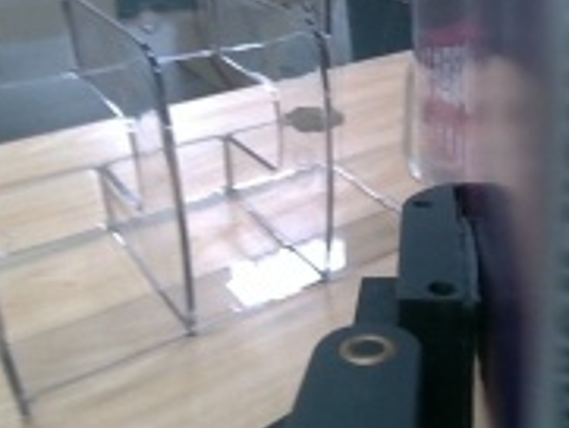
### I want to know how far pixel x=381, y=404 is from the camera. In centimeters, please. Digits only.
6.5

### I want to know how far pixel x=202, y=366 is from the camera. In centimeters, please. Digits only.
34.2

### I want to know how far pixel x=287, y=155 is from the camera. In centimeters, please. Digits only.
51.6

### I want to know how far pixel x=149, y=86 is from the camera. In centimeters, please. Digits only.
30.9

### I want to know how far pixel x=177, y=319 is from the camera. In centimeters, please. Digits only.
37.1

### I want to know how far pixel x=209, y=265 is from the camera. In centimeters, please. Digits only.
40.9

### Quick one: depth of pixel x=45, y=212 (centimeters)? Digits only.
45.9

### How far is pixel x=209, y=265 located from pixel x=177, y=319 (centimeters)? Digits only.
4.6

